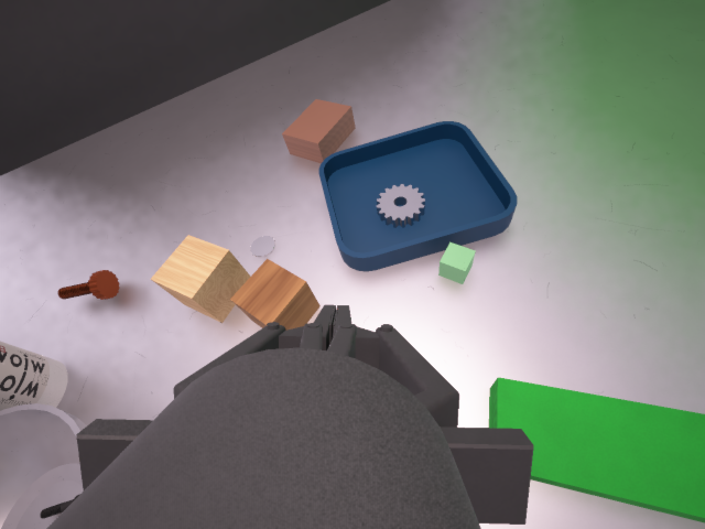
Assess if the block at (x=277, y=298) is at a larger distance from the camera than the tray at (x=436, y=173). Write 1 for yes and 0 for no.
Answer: 0
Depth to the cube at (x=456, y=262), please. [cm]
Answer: 22.7
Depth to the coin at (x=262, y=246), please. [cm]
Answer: 28.5
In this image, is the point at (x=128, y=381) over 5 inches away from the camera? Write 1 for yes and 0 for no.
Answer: 1
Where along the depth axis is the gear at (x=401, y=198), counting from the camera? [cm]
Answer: 27.7
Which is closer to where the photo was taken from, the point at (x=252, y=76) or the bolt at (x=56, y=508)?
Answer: bolt at (x=56, y=508)
